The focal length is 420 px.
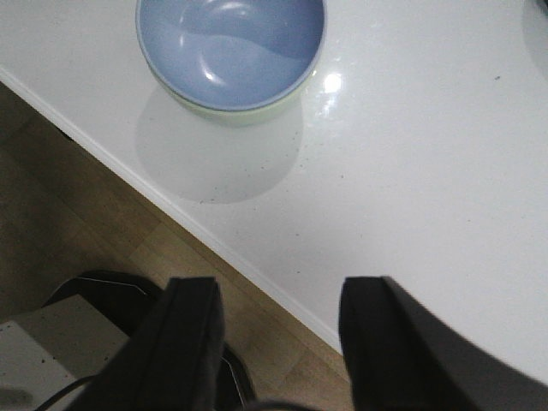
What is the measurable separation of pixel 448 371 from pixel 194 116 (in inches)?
12.56

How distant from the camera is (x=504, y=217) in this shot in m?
0.34

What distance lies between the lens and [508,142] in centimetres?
35.7

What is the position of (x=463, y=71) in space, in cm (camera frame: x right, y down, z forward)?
(17.1, -11.0, 37.7)

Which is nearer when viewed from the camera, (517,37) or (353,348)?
(353,348)

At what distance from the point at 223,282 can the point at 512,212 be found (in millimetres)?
861

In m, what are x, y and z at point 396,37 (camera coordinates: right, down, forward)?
(0.114, -0.144, 0.387)

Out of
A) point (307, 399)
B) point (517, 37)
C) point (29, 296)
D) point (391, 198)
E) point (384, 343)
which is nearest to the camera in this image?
point (384, 343)

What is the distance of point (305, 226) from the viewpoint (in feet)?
1.09

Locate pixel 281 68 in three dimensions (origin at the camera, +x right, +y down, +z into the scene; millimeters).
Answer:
(8, -104, 346)

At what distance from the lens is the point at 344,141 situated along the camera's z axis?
0.35 meters

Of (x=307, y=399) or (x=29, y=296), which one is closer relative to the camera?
(x=307, y=399)

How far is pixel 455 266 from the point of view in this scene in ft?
1.07

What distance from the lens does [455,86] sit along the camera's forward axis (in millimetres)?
372

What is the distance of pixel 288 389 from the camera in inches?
40.65

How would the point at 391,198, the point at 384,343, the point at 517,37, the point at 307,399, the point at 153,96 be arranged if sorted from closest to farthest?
the point at 384,343
the point at 391,198
the point at 153,96
the point at 517,37
the point at 307,399

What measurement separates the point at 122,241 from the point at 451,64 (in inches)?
39.39

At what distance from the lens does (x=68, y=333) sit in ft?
2.45

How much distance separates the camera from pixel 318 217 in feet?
1.10

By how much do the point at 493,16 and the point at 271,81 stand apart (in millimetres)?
225

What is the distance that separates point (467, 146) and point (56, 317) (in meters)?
0.74

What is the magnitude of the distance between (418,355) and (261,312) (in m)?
1.04

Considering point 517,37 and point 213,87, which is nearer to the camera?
point 213,87
